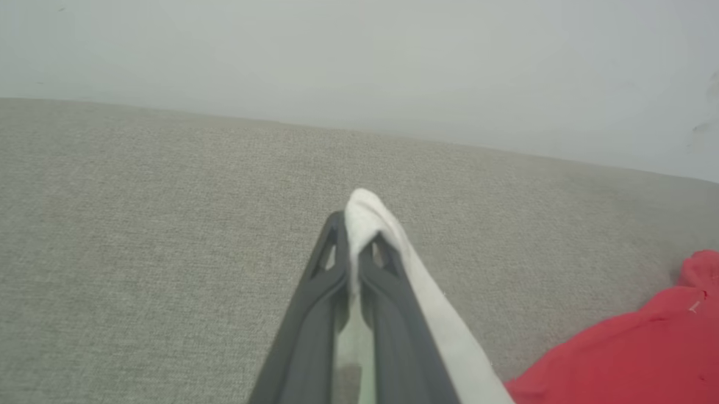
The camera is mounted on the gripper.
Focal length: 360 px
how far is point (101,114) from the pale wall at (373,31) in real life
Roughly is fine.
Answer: The distance is about 35 cm.
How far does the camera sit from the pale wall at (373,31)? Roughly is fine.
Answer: It's roughly 50 cm from the lens.
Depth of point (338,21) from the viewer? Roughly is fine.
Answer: Estimated at 49 cm.
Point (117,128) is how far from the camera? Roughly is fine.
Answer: Around 34 cm.
